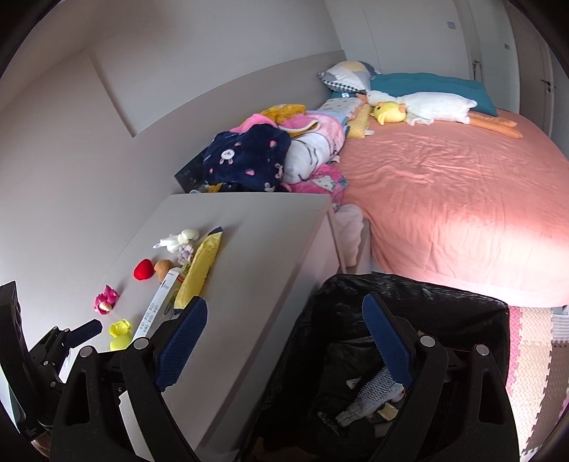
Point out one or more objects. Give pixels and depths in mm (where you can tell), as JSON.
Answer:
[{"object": "box", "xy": [157, 313], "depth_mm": 255}, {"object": "bin", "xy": [411, 317]}]

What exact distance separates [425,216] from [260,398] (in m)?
0.676

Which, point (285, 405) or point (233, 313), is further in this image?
point (285, 405)

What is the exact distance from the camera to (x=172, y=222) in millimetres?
462

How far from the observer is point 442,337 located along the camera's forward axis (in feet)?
0.975

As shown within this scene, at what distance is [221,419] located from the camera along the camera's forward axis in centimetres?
17.1

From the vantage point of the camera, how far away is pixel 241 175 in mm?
547

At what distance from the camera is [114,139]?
39.5 cm

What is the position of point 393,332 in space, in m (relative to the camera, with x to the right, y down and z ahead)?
(0.045, 0.038, 0.076)

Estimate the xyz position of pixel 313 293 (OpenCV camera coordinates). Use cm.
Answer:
(4.5, 8.8, 34.2)

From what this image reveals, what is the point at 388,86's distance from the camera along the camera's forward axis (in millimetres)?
1167

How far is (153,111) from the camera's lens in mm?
470

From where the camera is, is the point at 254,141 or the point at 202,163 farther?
the point at 202,163

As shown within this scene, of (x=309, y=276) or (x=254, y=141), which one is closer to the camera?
(x=309, y=276)

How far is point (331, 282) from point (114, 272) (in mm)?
510

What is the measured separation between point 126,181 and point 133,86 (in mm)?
283

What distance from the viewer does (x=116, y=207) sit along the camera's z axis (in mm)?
447

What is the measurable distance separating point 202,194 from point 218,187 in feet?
0.431
